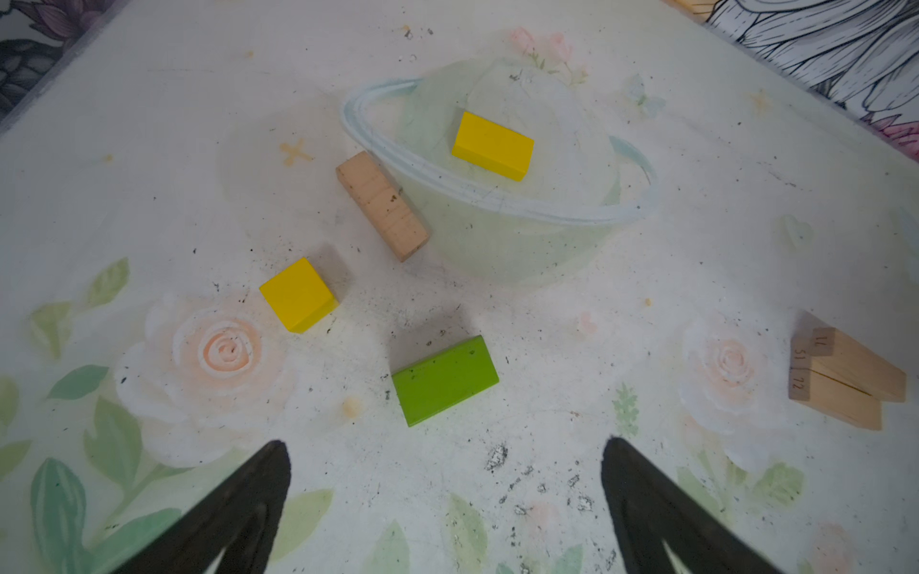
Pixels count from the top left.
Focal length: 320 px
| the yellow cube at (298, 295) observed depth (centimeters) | 19 |
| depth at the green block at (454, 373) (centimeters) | 19 |
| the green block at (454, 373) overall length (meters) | 0.06 |
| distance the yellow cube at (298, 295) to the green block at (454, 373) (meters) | 0.10 |
